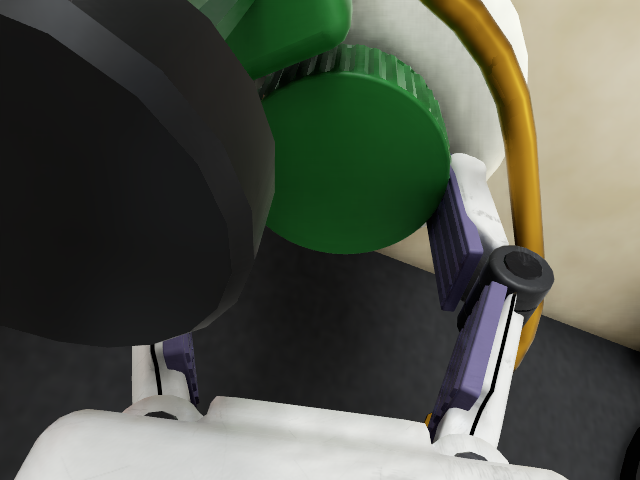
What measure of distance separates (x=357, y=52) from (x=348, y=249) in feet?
0.199

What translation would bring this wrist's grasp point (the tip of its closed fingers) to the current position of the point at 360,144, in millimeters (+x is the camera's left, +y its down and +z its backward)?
(-6, -11, 18)

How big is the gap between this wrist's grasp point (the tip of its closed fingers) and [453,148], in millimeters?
41

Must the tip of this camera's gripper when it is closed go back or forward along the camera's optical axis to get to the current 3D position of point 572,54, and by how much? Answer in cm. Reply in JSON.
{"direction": "forward", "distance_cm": 15.3}

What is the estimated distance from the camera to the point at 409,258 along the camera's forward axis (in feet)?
1.415

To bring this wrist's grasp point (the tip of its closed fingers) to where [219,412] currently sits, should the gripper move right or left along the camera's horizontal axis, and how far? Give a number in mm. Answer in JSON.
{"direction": "left", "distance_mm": 20}

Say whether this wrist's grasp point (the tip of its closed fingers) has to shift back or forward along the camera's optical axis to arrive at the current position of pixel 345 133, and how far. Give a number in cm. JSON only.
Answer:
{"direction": "back", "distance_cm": 1.9}

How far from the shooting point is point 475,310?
10.0cm

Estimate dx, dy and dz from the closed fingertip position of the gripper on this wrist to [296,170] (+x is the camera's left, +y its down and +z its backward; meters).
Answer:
(0.012, -0.005, 0.010)

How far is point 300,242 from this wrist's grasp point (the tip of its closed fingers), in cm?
2.2

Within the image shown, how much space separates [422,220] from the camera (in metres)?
0.134

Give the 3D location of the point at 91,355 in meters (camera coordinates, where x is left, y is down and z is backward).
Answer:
(0.160, 0.081, -0.304)

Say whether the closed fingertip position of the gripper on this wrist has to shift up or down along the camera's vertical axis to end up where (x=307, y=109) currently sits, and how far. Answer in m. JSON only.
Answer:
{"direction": "up", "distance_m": 0.018}

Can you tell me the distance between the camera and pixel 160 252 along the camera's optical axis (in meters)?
0.034

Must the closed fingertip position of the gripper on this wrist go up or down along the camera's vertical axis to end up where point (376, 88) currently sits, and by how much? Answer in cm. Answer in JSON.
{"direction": "up", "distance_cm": 2.2}

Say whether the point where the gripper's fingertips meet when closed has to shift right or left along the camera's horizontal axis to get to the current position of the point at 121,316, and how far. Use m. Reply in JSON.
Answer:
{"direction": "left", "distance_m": 0.024}

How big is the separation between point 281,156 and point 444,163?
0.148 feet

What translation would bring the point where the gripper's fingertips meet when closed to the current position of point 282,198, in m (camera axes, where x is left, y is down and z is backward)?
(0.017, 0.003, 0.003)

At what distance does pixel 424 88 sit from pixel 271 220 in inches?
2.36

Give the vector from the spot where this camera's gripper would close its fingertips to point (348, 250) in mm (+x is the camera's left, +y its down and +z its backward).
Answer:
(-4, 19, -10)
